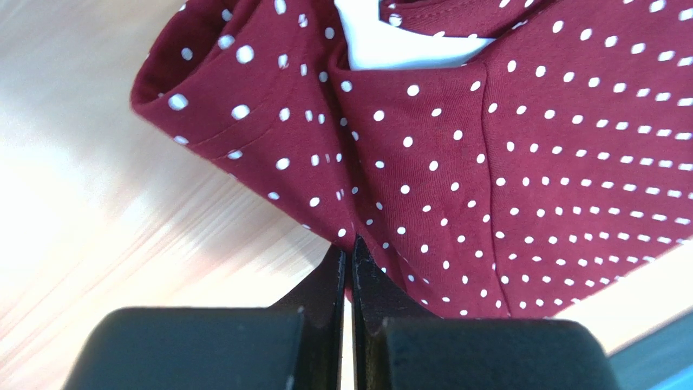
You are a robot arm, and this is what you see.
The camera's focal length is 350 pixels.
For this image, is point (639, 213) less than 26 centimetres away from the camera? Yes
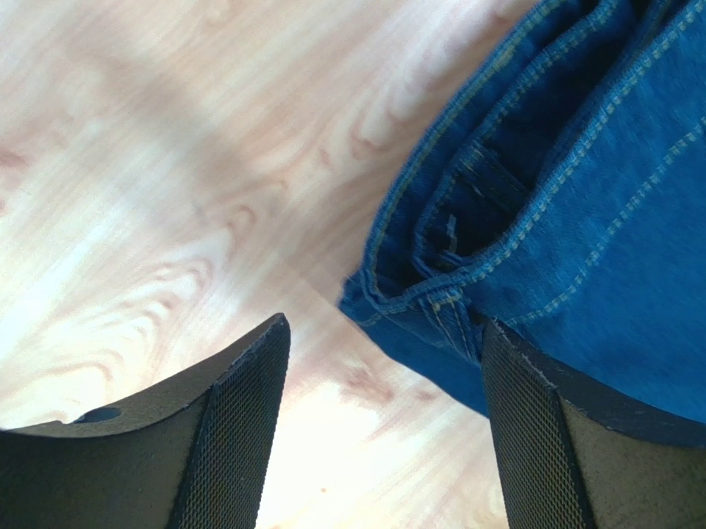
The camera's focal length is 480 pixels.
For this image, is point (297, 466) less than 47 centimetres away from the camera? Yes
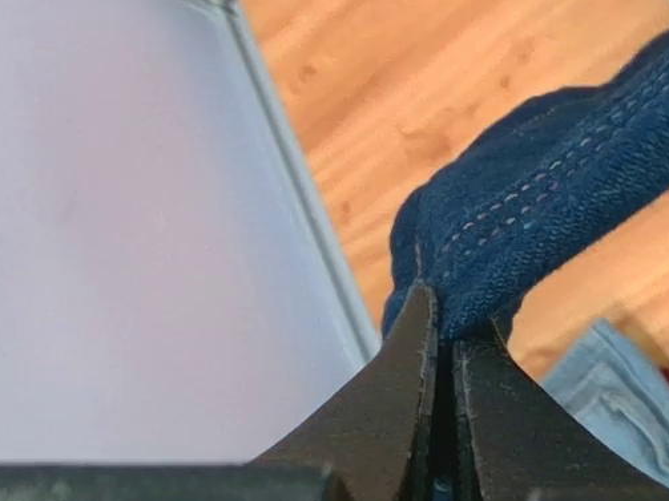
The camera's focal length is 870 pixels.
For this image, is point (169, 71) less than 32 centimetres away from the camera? No
